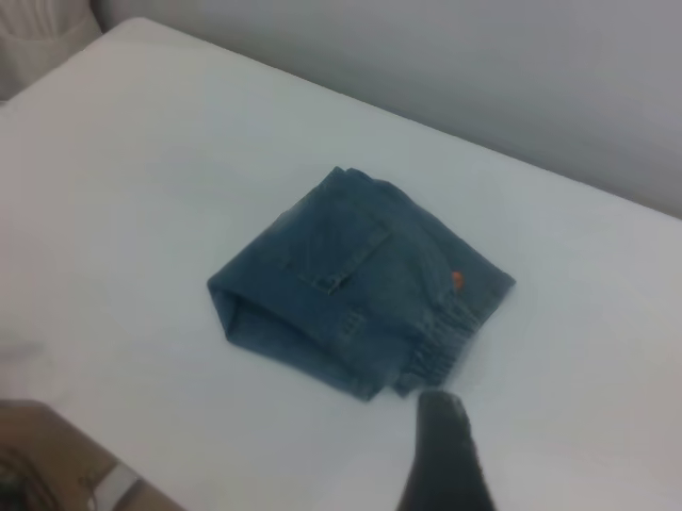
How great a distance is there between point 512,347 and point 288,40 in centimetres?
63.1

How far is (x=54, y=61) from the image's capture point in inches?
48.98

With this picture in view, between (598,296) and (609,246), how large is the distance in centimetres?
7.5

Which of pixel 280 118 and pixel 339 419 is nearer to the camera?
pixel 339 419

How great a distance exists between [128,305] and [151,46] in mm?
512

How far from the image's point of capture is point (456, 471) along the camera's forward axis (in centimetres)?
9.4

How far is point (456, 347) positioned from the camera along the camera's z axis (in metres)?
0.66

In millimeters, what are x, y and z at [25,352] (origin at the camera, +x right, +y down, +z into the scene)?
(-333, 98, 703)

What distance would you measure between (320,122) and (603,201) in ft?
1.27

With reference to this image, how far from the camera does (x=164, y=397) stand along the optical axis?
65.9 cm

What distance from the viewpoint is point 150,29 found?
1.08 m

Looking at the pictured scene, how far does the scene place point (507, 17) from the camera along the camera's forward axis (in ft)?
2.57

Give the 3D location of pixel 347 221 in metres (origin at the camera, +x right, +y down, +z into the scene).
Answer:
(0.015, -0.047, 0.768)

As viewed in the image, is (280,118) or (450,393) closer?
(450,393)

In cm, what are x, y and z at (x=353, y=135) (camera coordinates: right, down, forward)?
(2.5, -17.3, 89.1)

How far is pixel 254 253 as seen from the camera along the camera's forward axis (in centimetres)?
74.9

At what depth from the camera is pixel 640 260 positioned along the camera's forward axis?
2.393 ft

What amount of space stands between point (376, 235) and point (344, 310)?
0.358ft

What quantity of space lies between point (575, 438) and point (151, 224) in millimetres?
536

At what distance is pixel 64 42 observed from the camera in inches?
48.34
